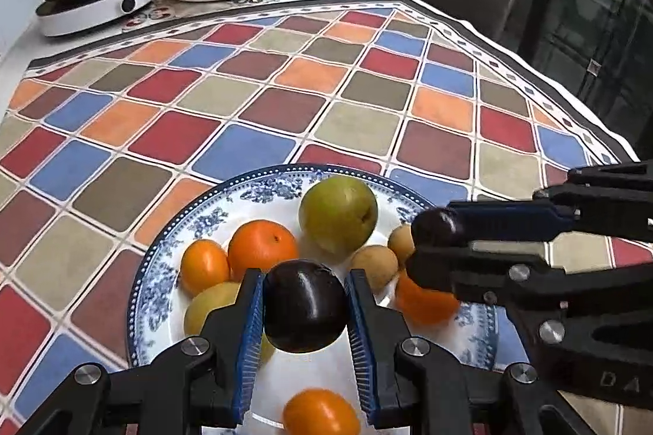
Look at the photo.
The camera is separated from the dark plum by 10.0 centimeters.
The camera is separated from the plate by 21.0 centimeters.
The camera is separated from the pear by 20.6 centimeters.
Width-wise, the pear comes in at 4.6 centimeters.
